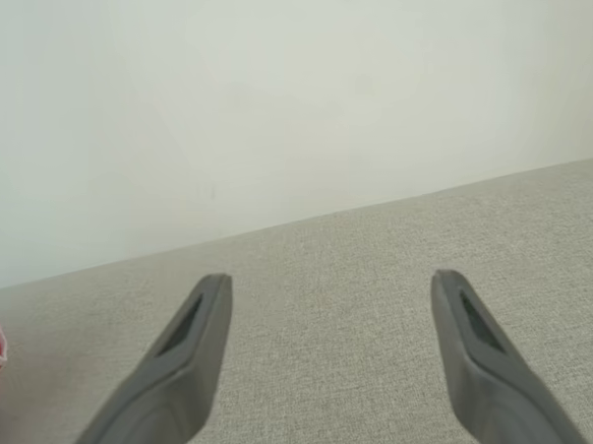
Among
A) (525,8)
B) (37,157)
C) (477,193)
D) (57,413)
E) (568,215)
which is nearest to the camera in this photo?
(57,413)

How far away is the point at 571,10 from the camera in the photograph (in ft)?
1.83

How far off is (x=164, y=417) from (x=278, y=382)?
0.20 meters

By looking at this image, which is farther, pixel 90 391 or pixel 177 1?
pixel 177 1

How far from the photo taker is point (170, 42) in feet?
1.96

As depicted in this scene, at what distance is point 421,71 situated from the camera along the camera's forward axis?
0.59m

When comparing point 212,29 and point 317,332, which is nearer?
point 317,332

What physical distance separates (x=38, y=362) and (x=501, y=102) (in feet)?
1.80

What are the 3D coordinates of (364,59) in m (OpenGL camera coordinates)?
(0.080, 0.187, -0.591)

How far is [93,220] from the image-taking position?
678 mm

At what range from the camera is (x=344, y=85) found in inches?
23.72

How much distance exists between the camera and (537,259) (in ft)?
1.04

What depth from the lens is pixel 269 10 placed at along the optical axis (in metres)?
0.58

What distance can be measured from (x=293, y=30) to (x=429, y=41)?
15.5 cm

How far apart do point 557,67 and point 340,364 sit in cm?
49.7

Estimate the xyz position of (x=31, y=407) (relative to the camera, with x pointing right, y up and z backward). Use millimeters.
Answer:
(-157, -110, -301)

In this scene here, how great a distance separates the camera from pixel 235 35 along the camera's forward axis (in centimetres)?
59.0

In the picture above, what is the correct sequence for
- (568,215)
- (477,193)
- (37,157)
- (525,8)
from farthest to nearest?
(37,157)
(525,8)
(477,193)
(568,215)

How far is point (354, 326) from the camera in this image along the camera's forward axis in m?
0.30

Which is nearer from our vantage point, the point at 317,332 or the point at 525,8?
the point at 317,332

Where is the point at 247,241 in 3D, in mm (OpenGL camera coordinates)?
(-43, -18, -462)

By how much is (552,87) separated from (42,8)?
0.58 metres

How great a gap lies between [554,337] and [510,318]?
0.089 feet
